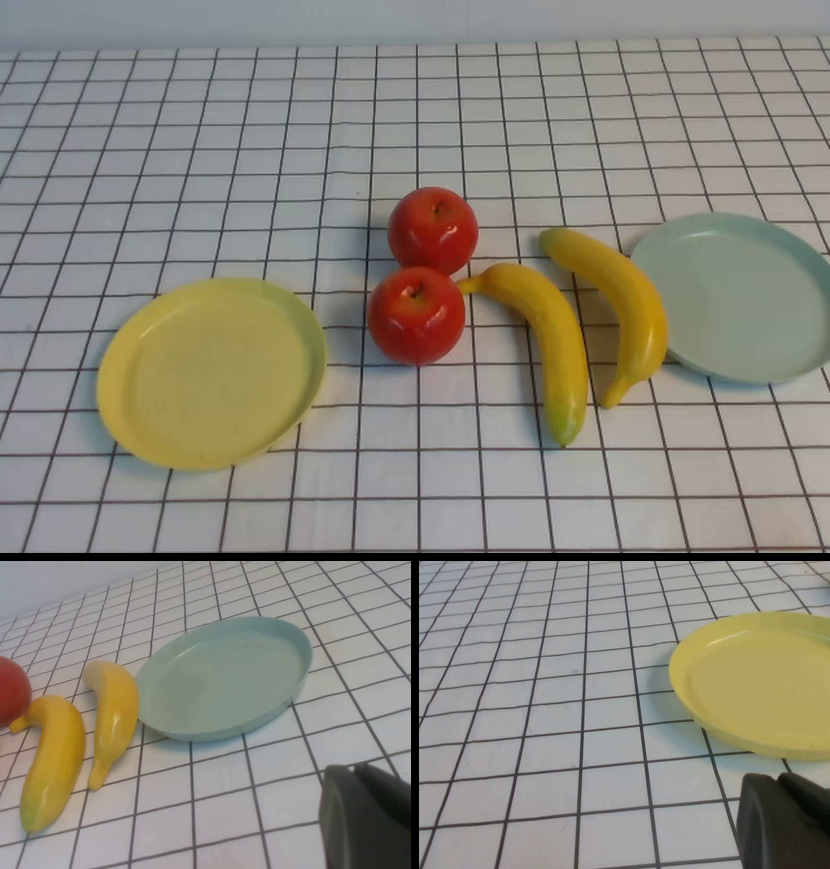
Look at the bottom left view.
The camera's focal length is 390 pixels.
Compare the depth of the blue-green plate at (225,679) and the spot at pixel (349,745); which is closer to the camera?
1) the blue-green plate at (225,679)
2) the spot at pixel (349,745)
2
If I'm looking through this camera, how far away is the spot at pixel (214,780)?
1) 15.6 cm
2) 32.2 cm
2
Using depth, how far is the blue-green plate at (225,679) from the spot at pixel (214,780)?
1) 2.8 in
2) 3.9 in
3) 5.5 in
3
